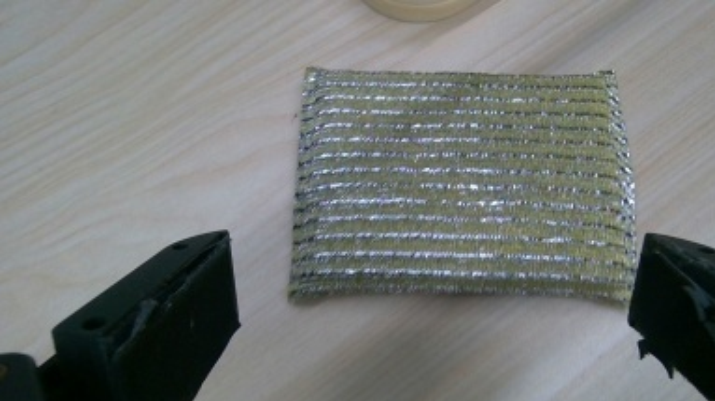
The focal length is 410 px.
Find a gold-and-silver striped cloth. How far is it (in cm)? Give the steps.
Location: (465, 196)
Endpoints: (298, 183), (631, 187)
Size in pixels = sqrt((631 - 298)^2 + (187 - 183)^2) = 333 px
True size: about 13.3 cm
Depth = focal length * true size / size in pixels = 410 * 13.3 / 333 = 16.4 cm
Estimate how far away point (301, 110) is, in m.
0.174
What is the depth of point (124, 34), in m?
0.186
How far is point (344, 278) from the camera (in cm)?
14.9
